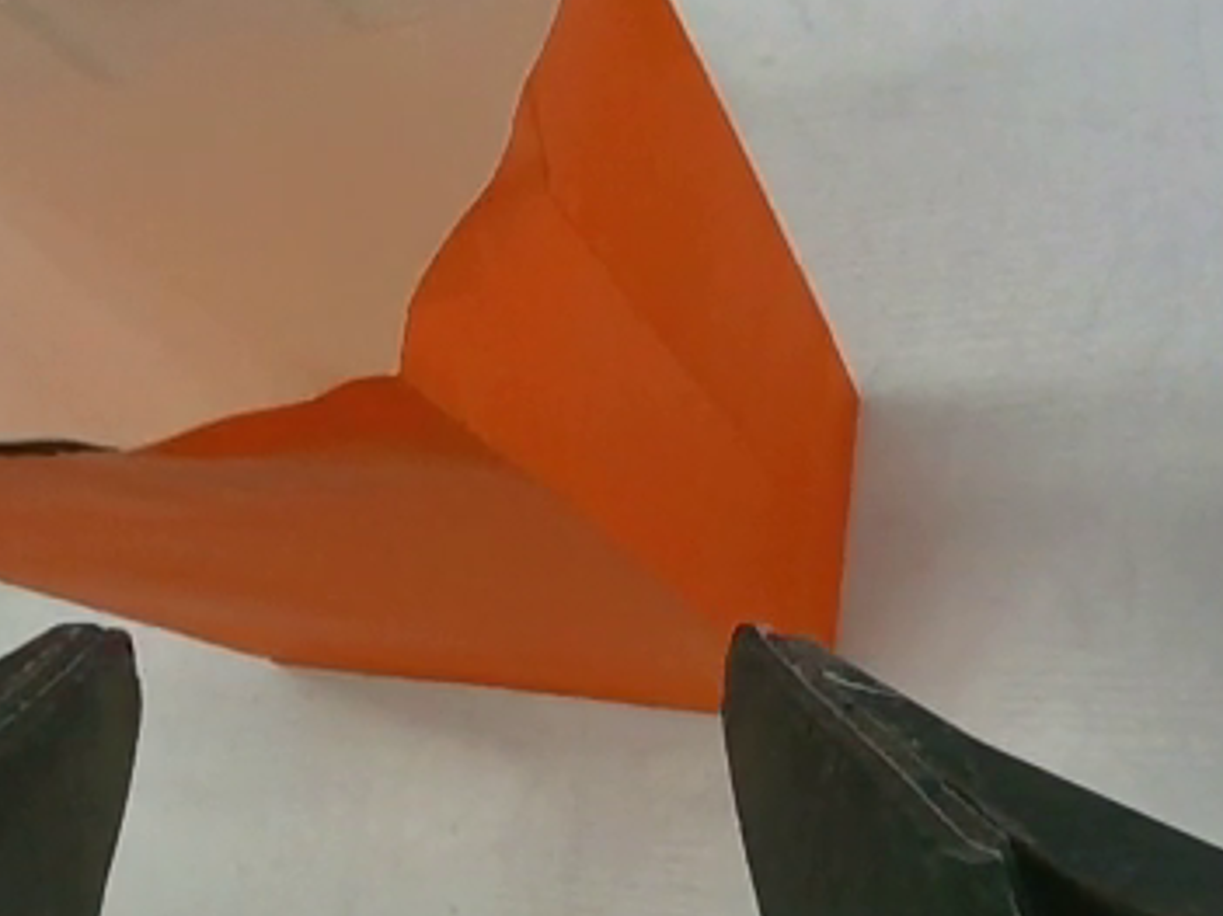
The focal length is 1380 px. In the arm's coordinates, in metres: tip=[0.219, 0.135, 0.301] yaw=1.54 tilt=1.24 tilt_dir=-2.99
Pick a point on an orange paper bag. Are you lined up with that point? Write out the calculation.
Orange paper bag: pixel (381, 451)
Going straight down, the gripper lands at: (883, 784)
Gap right in the picture ≈ -0.036 m
Gap up in the picture ≈ 0.039 m
Picture right, in the arm's axes = (cos(yaw), sin(yaw)) = (cos(1.54), sin(1.54)) = (0.031, 1.000)
Picture up, in the arm's axes = (-sin(yaw), cos(yaw)) = (-1.000, 0.031)
Move = gap right · picture right + gap up · picture up = -0.036 · (0.031, 1.000) + 0.039 · (-1.000, 0.031) = (-0.040, -0.035) m
Goal = tip + move = (0.219, 0.135) + (-0.040, -0.035) = (0.179, 0.100) m
Distance to move = √((-0.040)² + (-0.035)²) = 0.053 m
Lined up (within 0.02 m)? 0.053 ≥ 0.02, so no
